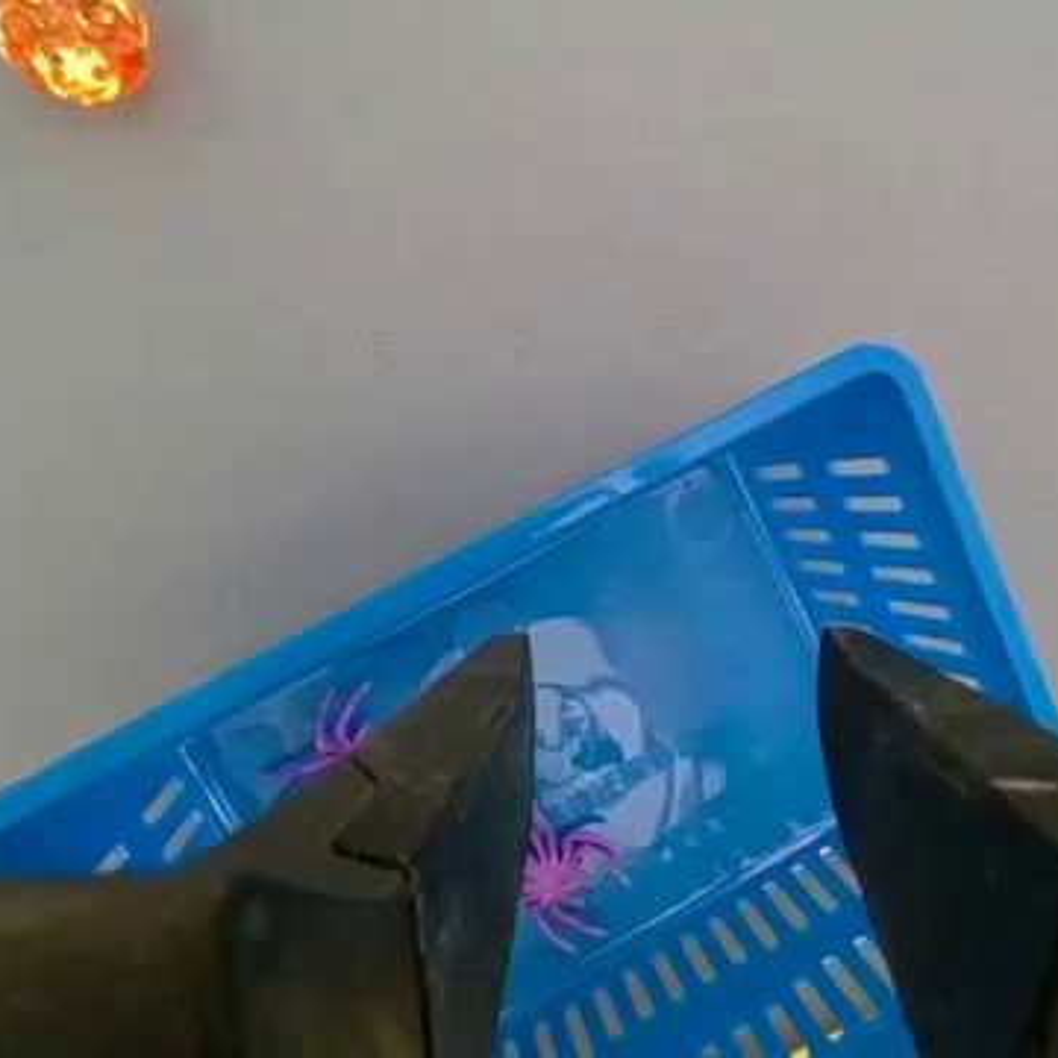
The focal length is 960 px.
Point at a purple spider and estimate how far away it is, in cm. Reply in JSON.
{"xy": [574, 853], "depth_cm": 19.8}
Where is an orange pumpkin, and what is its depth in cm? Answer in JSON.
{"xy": [60, 57], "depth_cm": 15.8}
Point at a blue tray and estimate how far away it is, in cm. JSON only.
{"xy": [783, 527], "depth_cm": 19.4}
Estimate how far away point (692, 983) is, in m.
0.189
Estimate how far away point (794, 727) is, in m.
0.205
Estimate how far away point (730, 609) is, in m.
0.200
